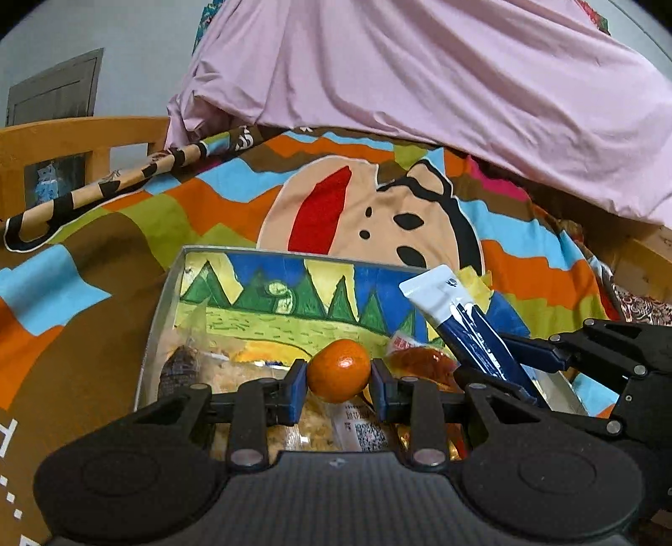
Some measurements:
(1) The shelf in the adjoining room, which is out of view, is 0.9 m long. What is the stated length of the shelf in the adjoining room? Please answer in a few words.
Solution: 0.9 m
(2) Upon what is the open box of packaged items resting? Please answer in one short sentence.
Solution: The box is resting on a colourful patterned blanket.
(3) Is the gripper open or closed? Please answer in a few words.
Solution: Partly open
(4) What distance is the crowded snack box at (168,294) from the camera at? I need it in millimeters. Answer in JSON.
Solution: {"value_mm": 222}
(5) Width across the tangerine at (338,370), please. I need it in millimeters. Answer in JSON.
Solution: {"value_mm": 33}
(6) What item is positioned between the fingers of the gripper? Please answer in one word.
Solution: Tangerine
